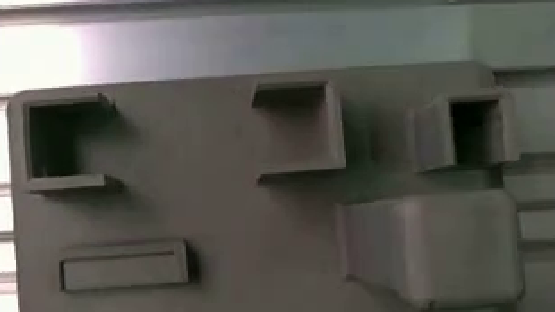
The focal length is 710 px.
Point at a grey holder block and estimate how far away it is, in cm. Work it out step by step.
Position in the image: (439, 250)
Opposite edges: (426, 196), (435, 309)
Size in pixels = sqrt((435 - 426)**2 + (309 - 196)**2) = 113 px
True size ~ 2.8 cm
Depth = focal length * true size / size in pixels = 710 * 2.8 / 113 = 17.6 cm
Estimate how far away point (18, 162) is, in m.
0.273
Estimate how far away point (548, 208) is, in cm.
32.3
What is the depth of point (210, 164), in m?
0.311
